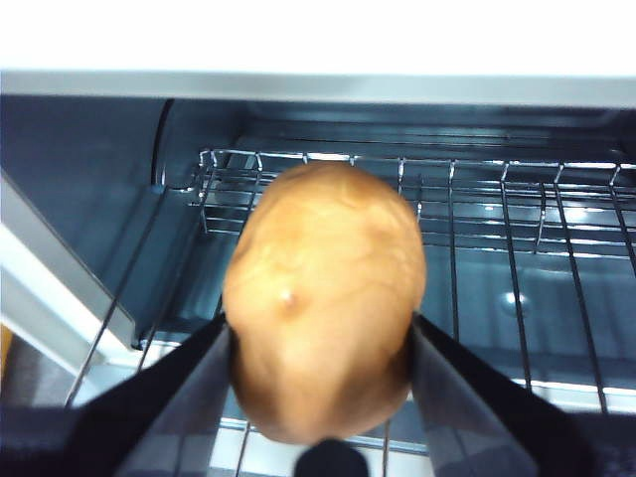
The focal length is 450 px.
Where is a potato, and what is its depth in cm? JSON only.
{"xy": [323, 299], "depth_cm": 10.5}
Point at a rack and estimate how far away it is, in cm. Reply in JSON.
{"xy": [517, 239], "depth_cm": 25.8}
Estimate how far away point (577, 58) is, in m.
0.07
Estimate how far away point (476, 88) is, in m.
0.07
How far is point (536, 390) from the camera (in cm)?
19.5
